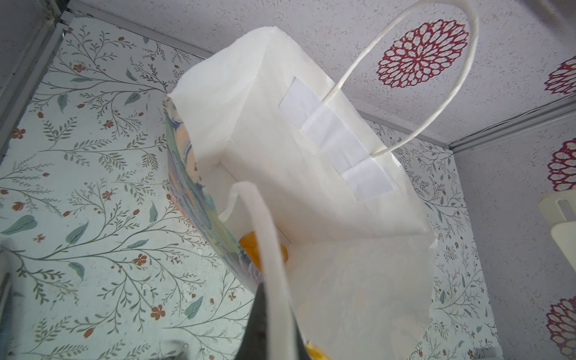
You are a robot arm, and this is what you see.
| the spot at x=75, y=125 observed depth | 31.7 centimeters. |
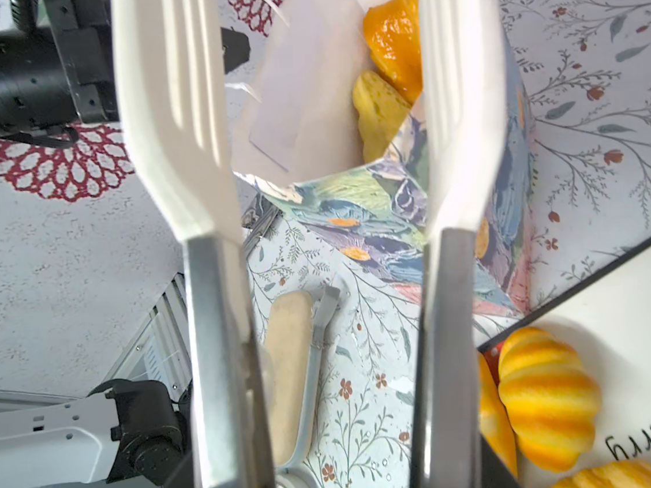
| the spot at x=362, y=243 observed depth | 28.1 centimeters. |
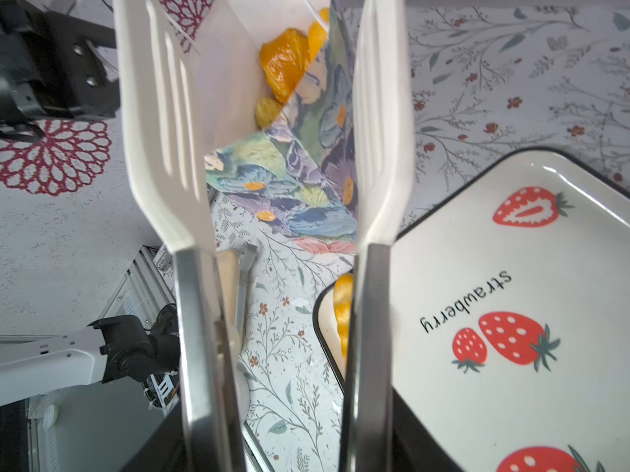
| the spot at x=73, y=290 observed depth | 59.5 centimeters. |
